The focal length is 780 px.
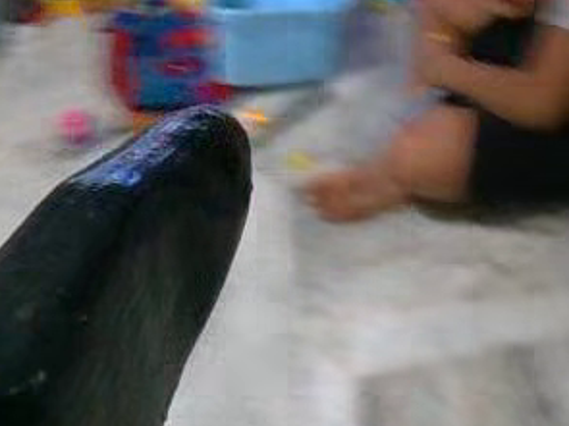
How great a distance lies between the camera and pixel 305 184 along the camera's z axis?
120.3 centimetres

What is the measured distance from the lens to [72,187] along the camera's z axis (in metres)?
0.080

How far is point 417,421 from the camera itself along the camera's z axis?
919mm

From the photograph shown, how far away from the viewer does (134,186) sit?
0.077 metres

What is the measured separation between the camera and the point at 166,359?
0.277 ft

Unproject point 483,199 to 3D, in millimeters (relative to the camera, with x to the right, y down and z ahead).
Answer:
(261, -17, 1020)

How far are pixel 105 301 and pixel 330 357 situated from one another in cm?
94.1

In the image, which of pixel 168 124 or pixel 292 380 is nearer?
pixel 168 124

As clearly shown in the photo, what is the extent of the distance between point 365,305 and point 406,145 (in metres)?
0.214

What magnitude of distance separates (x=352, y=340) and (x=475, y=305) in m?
0.162

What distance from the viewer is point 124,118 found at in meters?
1.384

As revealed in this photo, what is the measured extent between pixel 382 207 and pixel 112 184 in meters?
1.045

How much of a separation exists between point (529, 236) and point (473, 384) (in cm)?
23.5

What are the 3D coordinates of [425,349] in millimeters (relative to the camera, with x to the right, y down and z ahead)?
(173, 166, 973)

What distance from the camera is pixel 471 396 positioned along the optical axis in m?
0.924

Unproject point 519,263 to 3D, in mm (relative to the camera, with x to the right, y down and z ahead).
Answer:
(311, 68, 1026)

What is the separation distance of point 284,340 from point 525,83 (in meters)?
0.444

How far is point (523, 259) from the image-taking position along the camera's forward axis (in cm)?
103.0

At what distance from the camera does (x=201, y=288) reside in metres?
0.095
